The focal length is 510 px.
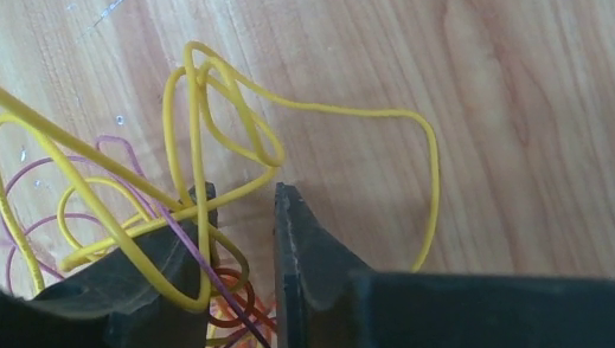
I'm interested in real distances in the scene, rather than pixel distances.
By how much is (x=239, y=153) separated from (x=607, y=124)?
0.10 meters

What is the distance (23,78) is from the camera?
0.16 meters

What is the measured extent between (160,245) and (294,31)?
77 mm

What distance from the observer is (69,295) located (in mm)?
70

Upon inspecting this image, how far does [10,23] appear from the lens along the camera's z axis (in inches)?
6.21

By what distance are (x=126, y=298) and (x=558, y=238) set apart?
121mm

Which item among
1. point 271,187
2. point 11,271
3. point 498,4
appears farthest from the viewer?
point 11,271

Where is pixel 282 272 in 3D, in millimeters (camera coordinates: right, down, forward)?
(-4, 16, 85)

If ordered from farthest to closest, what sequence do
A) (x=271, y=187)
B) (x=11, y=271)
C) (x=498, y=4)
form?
1. (x=11, y=271)
2. (x=271, y=187)
3. (x=498, y=4)

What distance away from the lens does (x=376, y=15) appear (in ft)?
0.46

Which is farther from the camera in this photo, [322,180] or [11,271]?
[11,271]

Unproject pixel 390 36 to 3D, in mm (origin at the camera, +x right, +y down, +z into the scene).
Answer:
(23, -38, 142)

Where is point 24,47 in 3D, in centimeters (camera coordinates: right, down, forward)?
(-9.5, -4.2, 15.9)

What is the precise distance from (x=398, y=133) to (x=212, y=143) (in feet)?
0.18

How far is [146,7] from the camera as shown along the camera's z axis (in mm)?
150

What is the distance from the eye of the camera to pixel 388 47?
0.467 ft

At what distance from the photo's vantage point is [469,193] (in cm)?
14.8

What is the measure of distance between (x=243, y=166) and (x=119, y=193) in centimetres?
4.5

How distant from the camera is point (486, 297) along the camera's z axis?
0.03 m

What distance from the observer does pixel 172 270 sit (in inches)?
3.42

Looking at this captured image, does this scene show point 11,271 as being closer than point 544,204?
No

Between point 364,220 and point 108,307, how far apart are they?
0.333 ft
